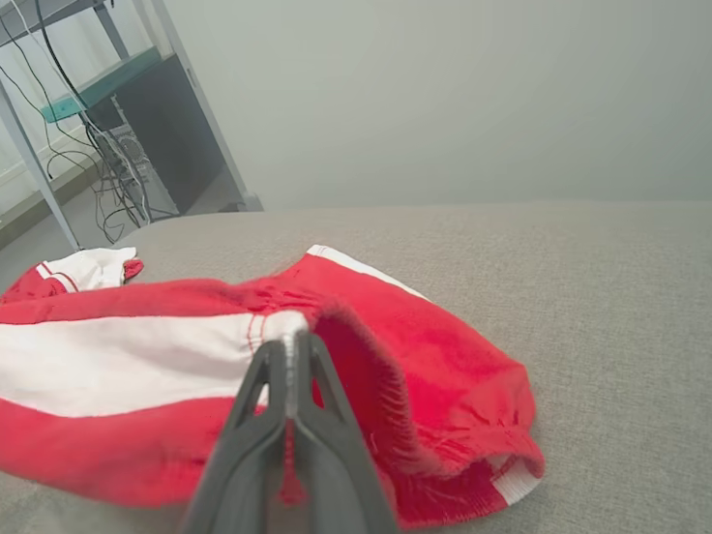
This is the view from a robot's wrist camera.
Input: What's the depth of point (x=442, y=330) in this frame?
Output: Approx. 288mm.
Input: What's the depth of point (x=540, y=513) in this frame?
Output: Approx. 227mm.
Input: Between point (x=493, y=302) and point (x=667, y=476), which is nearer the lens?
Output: Point (x=667, y=476).
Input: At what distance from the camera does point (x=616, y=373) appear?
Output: Approx. 278mm.
